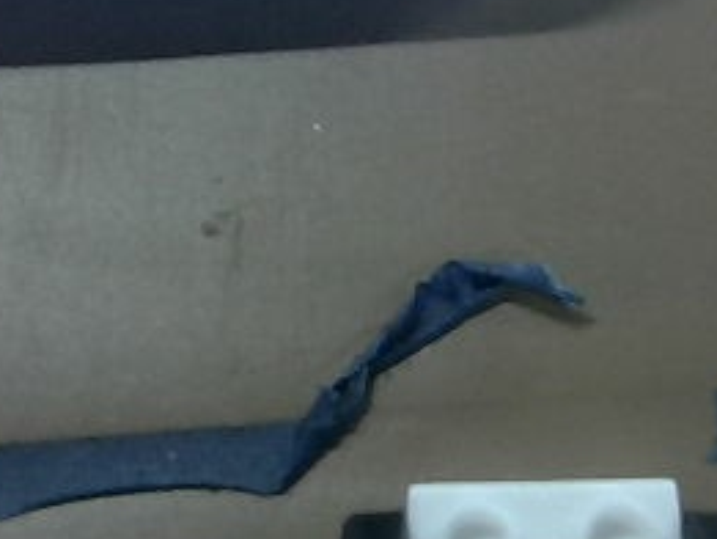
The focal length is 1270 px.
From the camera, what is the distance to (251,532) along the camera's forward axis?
0.181 m

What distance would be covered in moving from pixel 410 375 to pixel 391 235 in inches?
0.86

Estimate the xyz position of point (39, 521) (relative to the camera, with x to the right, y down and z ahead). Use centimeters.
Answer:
(-4.3, 3.4, 18.2)

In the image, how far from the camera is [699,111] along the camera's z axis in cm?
19.8

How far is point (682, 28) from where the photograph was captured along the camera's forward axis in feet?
0.667

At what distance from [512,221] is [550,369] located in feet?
0.078

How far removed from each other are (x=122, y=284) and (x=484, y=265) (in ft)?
0.176

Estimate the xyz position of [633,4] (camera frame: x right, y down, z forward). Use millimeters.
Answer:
(46, -44, 205)

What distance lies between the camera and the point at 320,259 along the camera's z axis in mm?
192

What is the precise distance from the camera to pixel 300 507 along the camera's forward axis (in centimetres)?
18.1

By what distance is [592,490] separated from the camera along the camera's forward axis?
0.149 m

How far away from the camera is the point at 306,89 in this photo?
20.2 cm

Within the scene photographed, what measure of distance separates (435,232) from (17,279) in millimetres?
62

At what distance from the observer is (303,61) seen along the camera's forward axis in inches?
8.04

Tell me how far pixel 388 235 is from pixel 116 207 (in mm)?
42

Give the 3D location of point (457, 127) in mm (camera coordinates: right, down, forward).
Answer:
(16, -22, 199)

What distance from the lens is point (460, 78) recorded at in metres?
0.202
